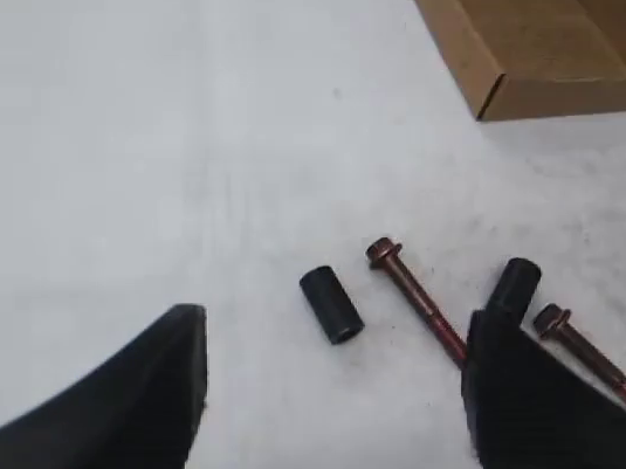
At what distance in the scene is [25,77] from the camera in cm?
33.4

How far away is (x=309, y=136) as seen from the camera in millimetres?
342

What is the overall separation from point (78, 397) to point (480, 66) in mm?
335

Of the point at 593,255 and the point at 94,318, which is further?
the point at 593,255

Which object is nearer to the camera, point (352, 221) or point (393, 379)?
point (393, 379)

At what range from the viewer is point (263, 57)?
373mm

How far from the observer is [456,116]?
0.371 m

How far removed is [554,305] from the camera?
0.290 metres

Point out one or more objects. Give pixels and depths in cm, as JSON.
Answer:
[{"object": "black sleeve", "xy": [331, 304], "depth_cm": 27.0}, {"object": "bolt", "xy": [415, 299], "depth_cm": 28.3}, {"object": "box", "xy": [548, 26], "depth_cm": 43.9}]

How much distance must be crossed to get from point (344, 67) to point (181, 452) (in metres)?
0.315

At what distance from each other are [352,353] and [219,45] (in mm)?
221

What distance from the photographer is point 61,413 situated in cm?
7.8

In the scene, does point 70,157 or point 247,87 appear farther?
point 247,87

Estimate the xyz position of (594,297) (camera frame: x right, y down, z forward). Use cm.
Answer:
(15.1, 3.4, 31.0)

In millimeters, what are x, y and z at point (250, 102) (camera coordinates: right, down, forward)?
(-38, -81, 350)

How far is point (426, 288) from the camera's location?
11.72 inches

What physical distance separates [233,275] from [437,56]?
0.226m

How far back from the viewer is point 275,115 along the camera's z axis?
1.139 ft
